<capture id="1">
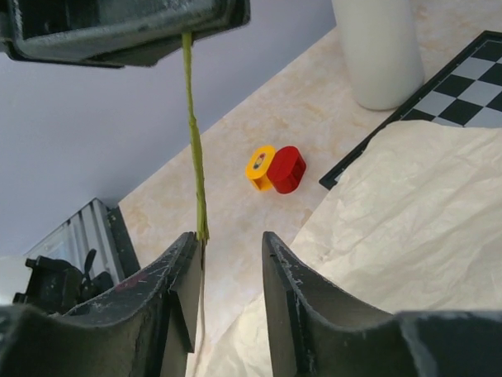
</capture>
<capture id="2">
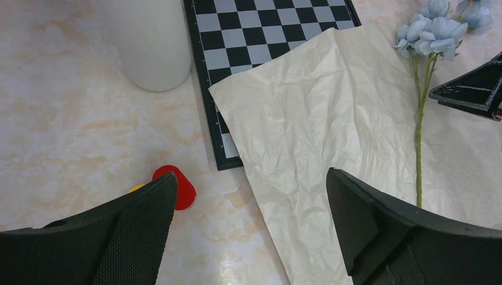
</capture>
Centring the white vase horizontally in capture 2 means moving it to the right.
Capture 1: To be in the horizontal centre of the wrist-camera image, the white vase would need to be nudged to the left.
